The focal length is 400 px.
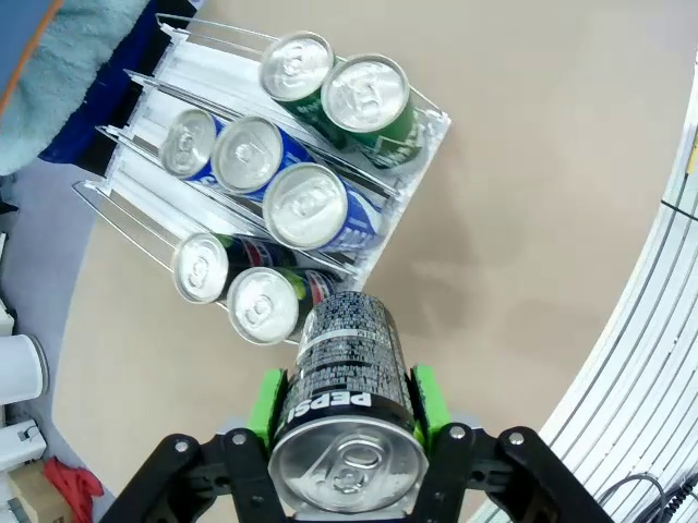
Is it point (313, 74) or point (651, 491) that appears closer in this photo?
point (313, 74)

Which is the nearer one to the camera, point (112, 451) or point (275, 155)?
point (275, 155)

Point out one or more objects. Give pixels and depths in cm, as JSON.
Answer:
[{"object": "dispenser", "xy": [154, 131], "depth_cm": 42.9}, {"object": "black Pepsi can", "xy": [347, 393], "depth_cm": 11.2}]

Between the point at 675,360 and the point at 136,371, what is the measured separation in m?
0.72

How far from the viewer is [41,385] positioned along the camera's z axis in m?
1.68

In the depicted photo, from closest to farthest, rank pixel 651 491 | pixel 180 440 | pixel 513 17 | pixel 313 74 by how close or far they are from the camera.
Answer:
1. pixel 180 440
2. pixel 313 74
3. pixel 513 17
4. pixel 651 491

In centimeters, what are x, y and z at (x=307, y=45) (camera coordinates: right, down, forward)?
(-2.9, -14.5, 23.0)

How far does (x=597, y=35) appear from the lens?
29.9 centimetres

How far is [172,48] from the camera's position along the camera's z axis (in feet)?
1.38

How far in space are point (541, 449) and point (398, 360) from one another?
0.212 feet

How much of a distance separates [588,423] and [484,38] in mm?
478

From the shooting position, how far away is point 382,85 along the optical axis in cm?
21.7

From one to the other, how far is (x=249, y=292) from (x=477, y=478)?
19.5cm

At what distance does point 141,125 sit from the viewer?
436mm

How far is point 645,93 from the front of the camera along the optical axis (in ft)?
0.94

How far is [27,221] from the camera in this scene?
1818 millimetres

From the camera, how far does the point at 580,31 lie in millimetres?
303

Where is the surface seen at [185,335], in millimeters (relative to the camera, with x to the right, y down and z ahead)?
(-191, 82, 419)
